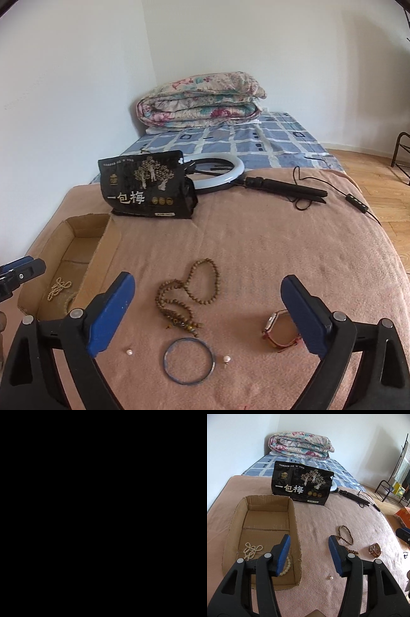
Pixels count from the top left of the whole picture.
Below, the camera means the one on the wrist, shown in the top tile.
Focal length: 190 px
Q: Depth comparison between the pink blanket at (x=268, y=246) and the spot at pixel (x=171, y=134): which is farther? Format: JSON
A: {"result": "spot at pixel (x=171, y=134)"}
Q: Please tell me the depth of the spot at pixel (x=210, y=327) as seen from the camera. [centimetres] Format: JSON
A: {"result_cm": 23.1}
Q: Which is closest to the camera between the spot at pixel (x=148, y=288) and the spot at pixel (x=113, y=151)? Format: JSON
A: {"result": "spot at pixel (x=148, y=288)"}
Q: Estimate depth: the spot at pixel (x=167, y=284). [centimetres] Format: JSON
A: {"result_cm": 29.5}
Q: Distance from the pink blanket at (x=268, y=246) to the spot at pixel (x=148, y=288) (centimetres)? Format: JSON
A: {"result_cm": 22.3}
Q: Guess how far the spot at pixel (x=157, y=113) is from the lens. [centimetres] Format: JSON
A: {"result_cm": 103.3}
Q: Distance of the spot at pixel (x=152, y=279) from the lens (centimetres)? Format: JSON
A: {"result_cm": 31.0}
